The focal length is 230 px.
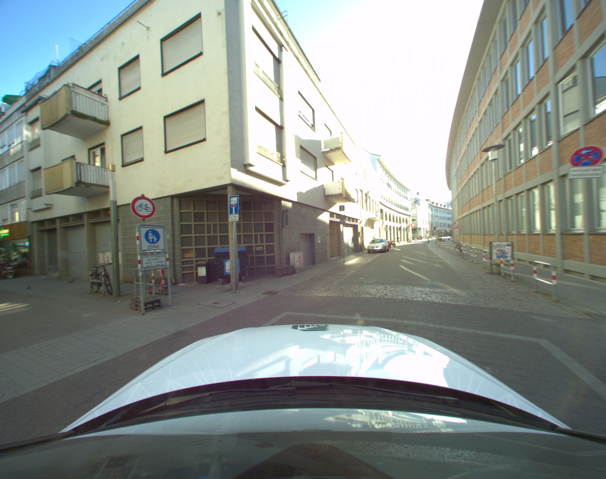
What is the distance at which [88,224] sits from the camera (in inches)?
495

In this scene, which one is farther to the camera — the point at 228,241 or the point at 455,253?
the point at 455,253

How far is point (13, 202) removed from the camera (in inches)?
674

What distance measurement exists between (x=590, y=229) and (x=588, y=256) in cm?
82

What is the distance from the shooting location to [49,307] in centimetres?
672

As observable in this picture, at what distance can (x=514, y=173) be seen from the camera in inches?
452

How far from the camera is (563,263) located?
311 inches

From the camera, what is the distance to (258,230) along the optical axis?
10558mm

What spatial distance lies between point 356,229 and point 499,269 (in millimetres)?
16039

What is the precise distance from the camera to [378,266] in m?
11.7

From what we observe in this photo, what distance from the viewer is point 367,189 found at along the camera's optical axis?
30730mm

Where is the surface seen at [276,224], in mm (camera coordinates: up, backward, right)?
(640, -10798, -1445)

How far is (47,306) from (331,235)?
16.2m

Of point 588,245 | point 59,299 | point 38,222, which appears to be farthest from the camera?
point 38,222

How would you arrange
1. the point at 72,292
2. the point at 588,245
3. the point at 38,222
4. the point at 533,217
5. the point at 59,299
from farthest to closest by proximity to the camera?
the point at 38,222
the point at 533,217
the point at 72,292
the point at 59,299
the point at 588,245

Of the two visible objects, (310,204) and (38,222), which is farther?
(38,222)

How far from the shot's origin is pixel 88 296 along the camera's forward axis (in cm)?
805

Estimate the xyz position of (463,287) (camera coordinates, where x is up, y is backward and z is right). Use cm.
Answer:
(-139, -653, 450)

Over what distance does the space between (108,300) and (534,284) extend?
12.6 m

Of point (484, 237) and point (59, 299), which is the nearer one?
point (59, 299)

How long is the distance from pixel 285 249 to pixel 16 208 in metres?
21.8

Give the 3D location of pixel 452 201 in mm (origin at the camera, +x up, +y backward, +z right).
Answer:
(6712, -41602, 26626)

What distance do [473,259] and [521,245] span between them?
2.17m
